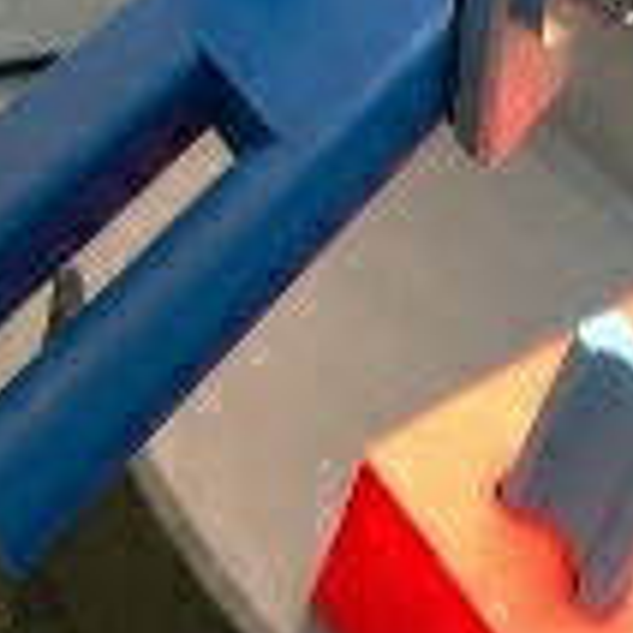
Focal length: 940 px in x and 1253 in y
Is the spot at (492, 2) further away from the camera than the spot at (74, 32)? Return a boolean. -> false
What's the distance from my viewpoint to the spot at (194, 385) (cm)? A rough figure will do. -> roughly 12 centimeters
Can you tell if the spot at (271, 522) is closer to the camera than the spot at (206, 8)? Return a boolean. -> false
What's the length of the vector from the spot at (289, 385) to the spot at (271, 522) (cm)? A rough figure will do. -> roughly 5 centimeters
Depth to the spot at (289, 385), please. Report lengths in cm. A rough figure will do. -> roughly 36 centimeters
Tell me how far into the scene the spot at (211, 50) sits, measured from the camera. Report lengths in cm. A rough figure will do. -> roughly 13 centimeters
